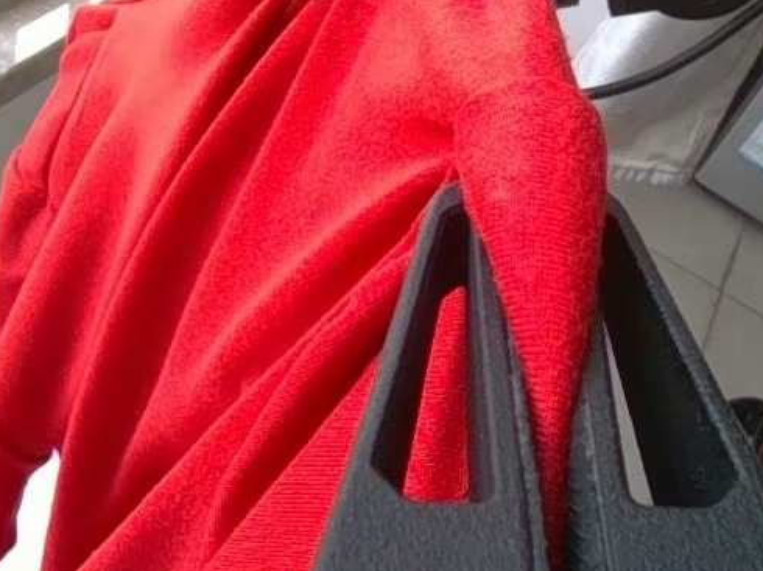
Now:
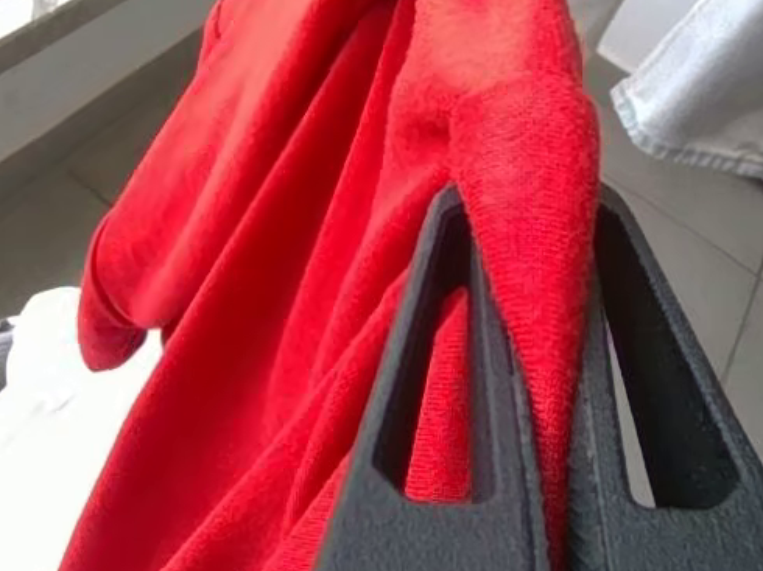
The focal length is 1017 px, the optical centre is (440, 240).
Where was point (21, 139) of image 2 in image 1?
out of view
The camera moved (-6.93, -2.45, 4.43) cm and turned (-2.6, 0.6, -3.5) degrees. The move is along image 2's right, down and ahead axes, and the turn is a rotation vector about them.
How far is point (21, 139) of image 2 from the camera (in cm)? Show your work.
Match in image 1: out of view, so can't triangulate
Estimated depth ≈ 105.2 cm
